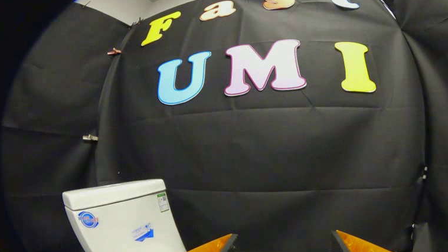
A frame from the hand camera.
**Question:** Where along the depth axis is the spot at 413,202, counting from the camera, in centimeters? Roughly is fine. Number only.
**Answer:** 46

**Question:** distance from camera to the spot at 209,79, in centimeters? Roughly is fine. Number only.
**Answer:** 89

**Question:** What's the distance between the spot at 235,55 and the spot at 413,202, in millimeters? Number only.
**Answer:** 1193

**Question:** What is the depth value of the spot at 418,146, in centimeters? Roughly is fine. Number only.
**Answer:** 49

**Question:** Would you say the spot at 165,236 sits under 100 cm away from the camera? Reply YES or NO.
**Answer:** YES.

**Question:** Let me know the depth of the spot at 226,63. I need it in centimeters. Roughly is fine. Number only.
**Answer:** 88

